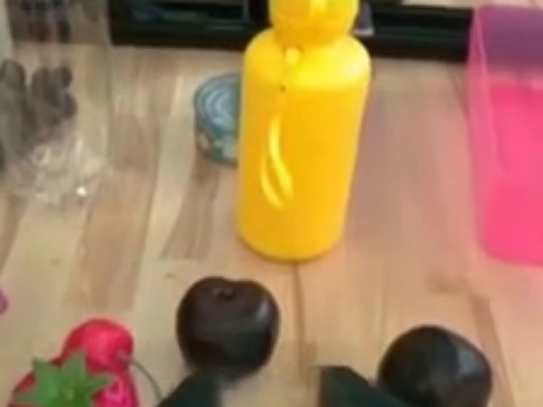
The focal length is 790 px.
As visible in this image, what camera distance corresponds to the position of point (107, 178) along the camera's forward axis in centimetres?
57.6

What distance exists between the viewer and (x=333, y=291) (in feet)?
1.641

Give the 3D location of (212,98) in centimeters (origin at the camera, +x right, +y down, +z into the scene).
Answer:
(-4.6, -7.8, 60.5)

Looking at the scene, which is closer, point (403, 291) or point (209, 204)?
point (403, 291)

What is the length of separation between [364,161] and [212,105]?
123 millimetres

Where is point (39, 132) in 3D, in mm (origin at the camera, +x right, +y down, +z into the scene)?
(-149, -45, 502)

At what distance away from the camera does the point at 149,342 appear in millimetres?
455

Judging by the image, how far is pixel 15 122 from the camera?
0.494m

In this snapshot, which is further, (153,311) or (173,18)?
(173,18)

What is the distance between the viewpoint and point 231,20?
0.743 meters

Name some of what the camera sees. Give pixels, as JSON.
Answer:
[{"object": "clear bottle", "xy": [39, 18]}]

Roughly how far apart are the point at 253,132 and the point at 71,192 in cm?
15.7

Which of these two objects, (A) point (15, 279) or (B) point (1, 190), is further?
(B) point (1, 190)

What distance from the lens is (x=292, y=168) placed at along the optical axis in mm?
466

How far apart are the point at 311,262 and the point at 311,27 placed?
0.160m

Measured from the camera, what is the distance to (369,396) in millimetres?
95

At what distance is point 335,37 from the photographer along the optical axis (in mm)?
438

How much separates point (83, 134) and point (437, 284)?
24.8cm
